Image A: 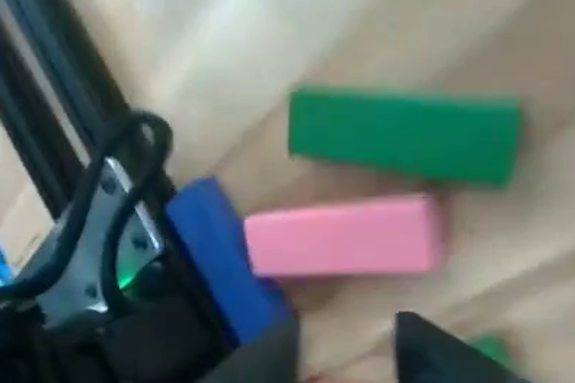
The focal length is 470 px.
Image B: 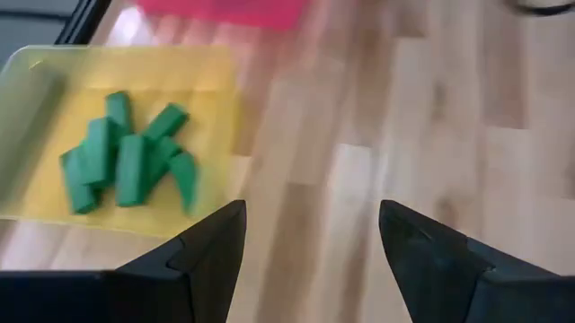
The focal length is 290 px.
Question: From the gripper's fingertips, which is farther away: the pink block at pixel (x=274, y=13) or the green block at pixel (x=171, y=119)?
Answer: the pink block

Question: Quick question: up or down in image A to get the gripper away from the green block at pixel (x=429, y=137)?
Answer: down

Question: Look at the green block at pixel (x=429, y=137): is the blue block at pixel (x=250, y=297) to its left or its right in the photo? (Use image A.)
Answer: left

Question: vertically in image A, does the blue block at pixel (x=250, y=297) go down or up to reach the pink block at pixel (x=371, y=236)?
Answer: up

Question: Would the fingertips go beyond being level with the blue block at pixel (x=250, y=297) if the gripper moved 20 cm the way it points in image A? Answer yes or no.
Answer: yes

